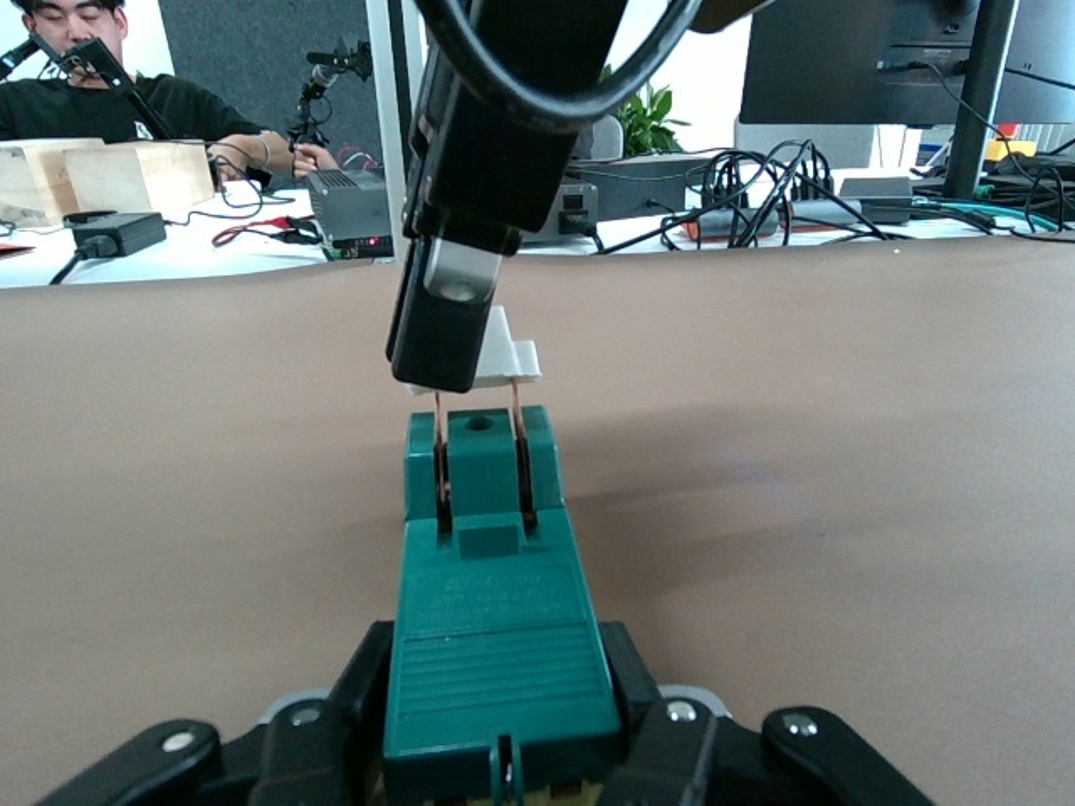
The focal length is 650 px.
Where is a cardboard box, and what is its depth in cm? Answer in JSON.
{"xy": [125, 177], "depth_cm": 85.8}
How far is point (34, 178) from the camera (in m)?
0.829
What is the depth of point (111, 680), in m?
0.159
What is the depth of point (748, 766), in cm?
10.5
